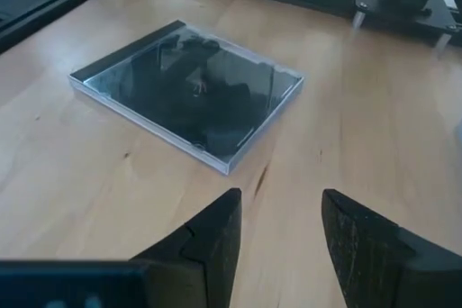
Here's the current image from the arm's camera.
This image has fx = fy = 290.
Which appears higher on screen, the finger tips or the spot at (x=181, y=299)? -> the finger tips
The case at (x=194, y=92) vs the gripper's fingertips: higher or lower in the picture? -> higher
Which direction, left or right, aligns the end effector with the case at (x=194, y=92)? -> left
